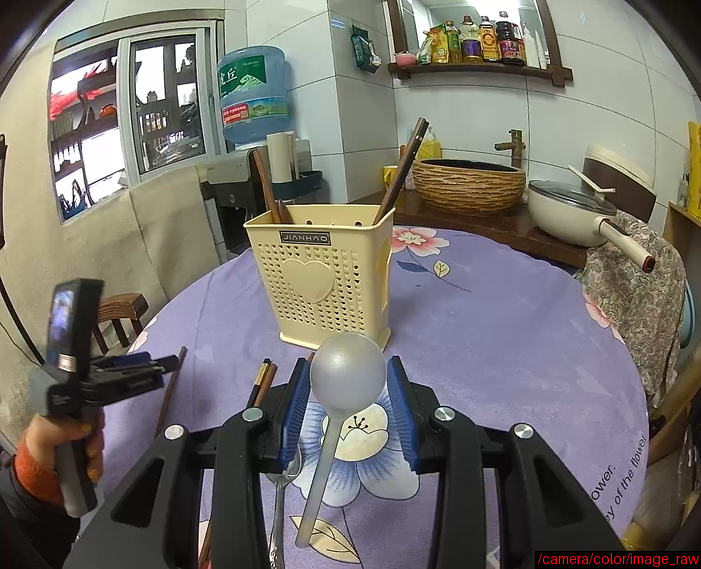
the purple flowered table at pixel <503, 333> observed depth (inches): 11.6
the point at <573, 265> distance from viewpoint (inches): 19.8
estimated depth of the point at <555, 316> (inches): 11.6
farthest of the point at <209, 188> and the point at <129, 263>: point at <209, 188>
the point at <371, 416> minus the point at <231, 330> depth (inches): -4.9
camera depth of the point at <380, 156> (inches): 39.9
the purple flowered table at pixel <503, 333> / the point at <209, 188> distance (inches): 44.1
